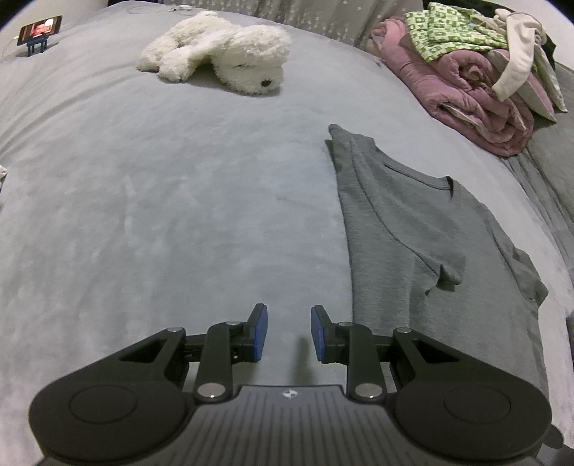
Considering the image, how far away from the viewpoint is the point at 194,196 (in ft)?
0.75

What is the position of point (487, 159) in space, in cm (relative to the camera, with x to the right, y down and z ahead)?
(67.1, -30.3, 68.4)

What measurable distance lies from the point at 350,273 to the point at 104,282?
0.20m

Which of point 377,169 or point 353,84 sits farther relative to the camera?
point 353,84

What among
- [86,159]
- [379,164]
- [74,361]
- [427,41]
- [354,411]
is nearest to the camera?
[354,411]

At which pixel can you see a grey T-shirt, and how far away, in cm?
(423,229), 30.7 cm

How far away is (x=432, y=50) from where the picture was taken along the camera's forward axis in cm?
62.5

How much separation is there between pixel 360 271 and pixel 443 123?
775 millimetres

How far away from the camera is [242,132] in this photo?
0.31 metres

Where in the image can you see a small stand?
[35,41]

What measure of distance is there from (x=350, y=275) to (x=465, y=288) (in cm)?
17.0

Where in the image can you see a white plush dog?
(222, 53)

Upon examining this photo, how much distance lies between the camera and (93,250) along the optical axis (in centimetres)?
16.7

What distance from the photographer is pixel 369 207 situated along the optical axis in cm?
29.1

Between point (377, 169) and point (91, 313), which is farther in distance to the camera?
point (377, 169)

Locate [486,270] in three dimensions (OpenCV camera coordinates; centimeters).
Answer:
(29.0, 3.3, 31.4)

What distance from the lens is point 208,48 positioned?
11.99 inches

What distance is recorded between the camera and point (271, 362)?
170 mm

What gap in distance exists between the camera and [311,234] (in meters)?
0.25

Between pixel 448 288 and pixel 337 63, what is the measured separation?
747 millimetres
